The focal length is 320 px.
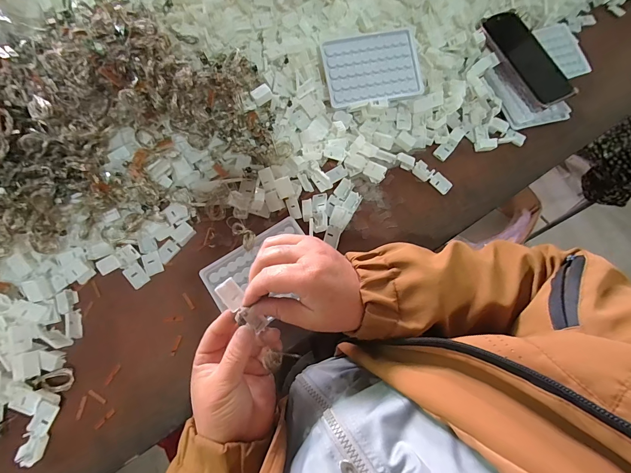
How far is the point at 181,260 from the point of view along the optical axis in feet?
1.290

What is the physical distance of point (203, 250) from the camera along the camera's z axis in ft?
1.312

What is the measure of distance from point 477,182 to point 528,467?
1.174 feet

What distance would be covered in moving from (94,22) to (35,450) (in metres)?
0.438

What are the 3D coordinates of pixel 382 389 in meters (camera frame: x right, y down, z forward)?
(0.055, 0.126, 0.264)

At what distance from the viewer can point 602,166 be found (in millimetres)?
834

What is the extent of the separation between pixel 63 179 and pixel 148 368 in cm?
22.8

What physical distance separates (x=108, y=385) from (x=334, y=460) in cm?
26.2

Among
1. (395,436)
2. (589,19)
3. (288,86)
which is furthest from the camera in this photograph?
(589,19)

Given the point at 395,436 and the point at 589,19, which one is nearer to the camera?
the point at 395,436

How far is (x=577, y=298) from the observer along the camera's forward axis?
0.241m

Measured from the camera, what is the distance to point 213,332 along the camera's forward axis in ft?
0.974

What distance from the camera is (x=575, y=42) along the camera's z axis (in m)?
0.520

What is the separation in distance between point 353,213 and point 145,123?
0.874ft

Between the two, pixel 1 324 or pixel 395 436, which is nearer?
pixel 395 436

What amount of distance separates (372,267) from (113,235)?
30.8cm

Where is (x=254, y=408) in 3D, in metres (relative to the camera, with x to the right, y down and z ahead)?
(-0.054, 0.153, 0.285)

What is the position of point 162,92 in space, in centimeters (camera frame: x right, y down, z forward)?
(-17.2, -16.1, 35.9)

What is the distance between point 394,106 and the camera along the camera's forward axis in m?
0.457

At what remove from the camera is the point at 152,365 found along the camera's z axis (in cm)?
35.2

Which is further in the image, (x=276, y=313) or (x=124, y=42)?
(x=124, y=42)

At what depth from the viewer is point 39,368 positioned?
335mm

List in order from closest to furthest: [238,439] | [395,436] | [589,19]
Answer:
[395,436] < [238,439] < [589,19]
